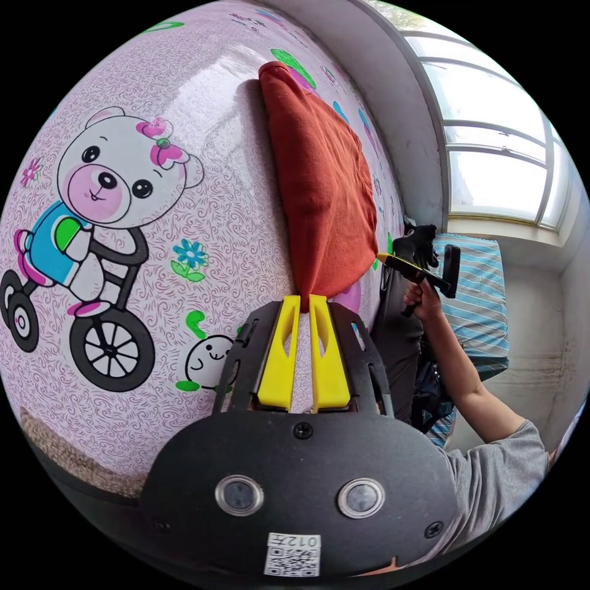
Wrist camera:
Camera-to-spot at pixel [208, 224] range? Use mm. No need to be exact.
107 mm
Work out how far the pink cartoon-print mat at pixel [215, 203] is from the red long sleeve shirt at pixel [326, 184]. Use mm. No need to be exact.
109 mm
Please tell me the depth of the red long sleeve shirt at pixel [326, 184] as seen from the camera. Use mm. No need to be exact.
152 mm
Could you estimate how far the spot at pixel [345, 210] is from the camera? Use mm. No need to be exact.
224 mm
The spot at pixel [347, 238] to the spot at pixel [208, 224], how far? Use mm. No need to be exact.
196 mm
